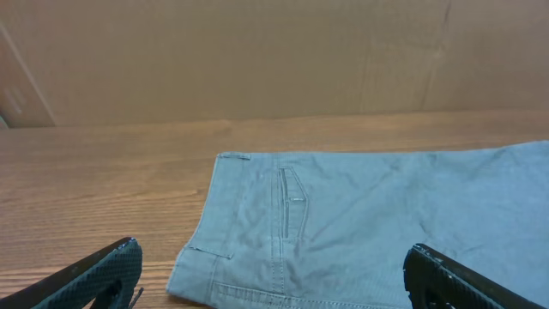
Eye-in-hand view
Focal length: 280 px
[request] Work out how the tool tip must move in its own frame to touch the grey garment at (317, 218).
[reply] 4.7 cm right, 12.7 cm down and 17.6 cm forward
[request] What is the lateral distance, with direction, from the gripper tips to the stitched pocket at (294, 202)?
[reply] 2.3 cm right
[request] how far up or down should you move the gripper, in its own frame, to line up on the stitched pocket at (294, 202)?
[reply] 12.6 cm down
